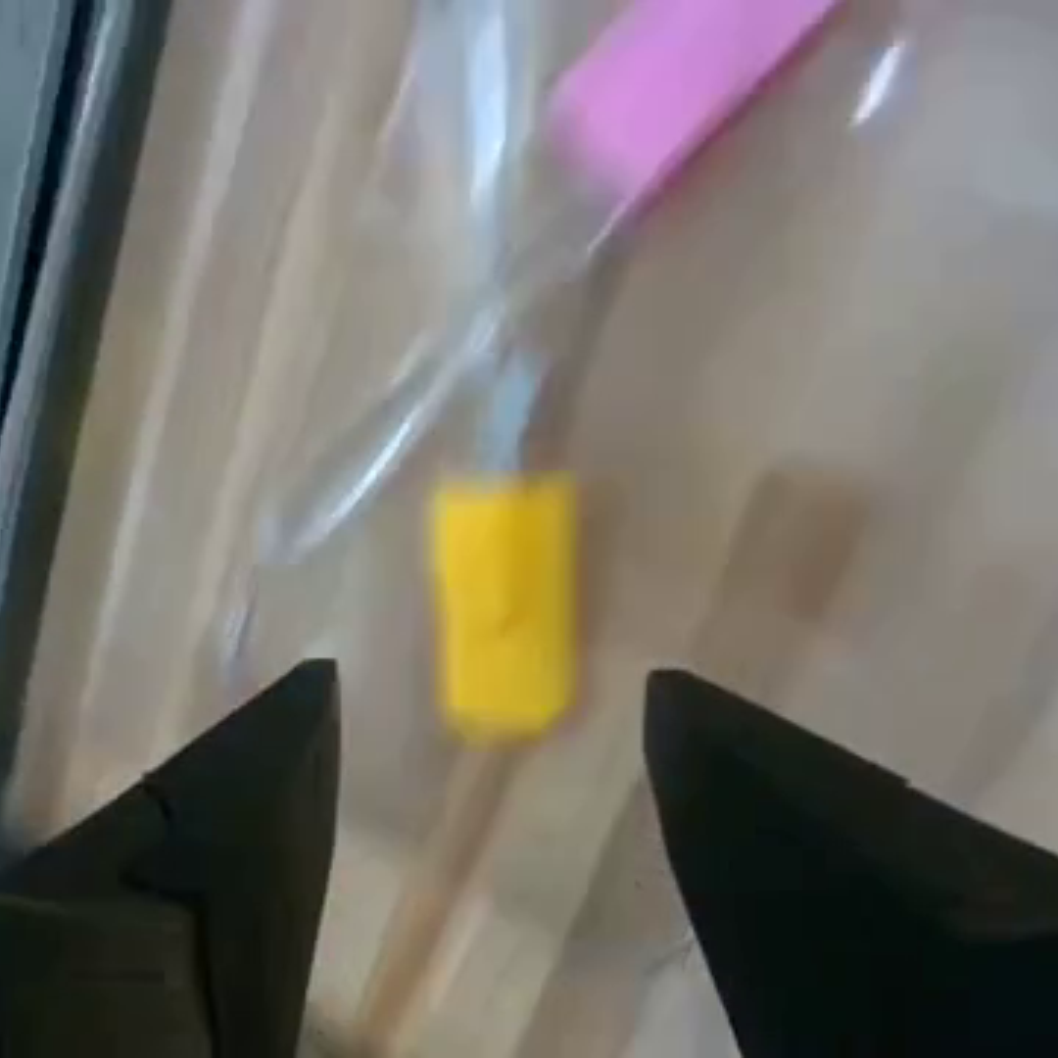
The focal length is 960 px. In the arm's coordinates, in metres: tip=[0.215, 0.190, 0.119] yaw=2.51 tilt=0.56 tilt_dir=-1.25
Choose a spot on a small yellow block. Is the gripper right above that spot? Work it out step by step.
Small yellow block: at (501, 518)
Where the gripper would land: (688, 610)
Offset right in the picture ≈ -0.039 m
Offset up in the picture ≈ 0.020 m
Picture right, in the arm's axes = (cos(yaw), sin(yaw)) = (cos(2.51), sin(2.51)) = (-0.807, 0.590)
Picture up, in the arm's axes = (-sin(yaw), cos(yaw)) = (-0.590, -0.807)
Move = offset right * picture right + offset up * picture up = -0.039 * (-0.807, 0.590) + 0.020 * (-0.590, -0.807) = (0.020, -0.039) m
New position = tip + move = (0.215, 0.190) + (0.020, -0.039) = (0.235, 0.151) m
Distance to move = sqrt(0.020^2 + (-0.039)^2) = 0.044 m
Lined up (within 0.02 m)? 0.044 >= 0.02, so no
